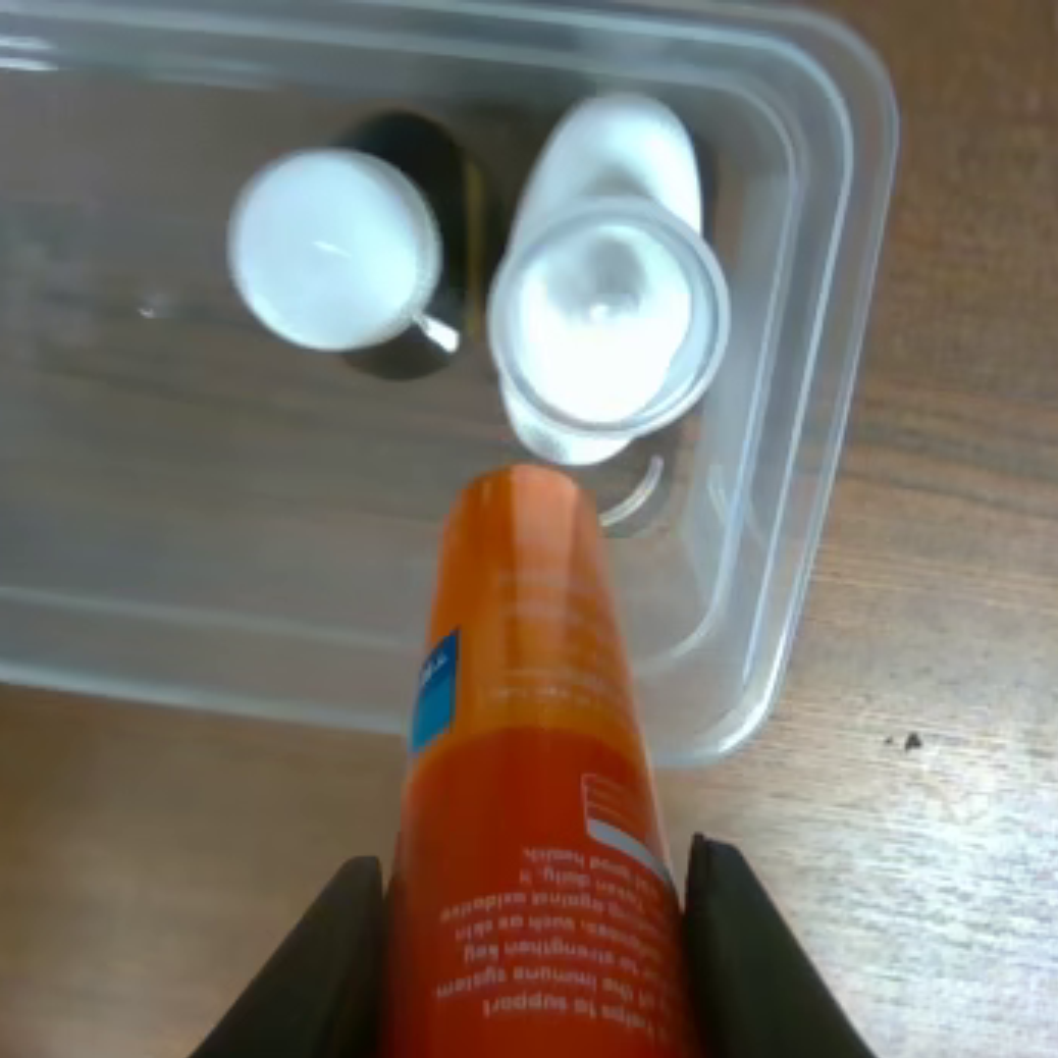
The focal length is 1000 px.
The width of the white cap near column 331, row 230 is 3.2 cm.
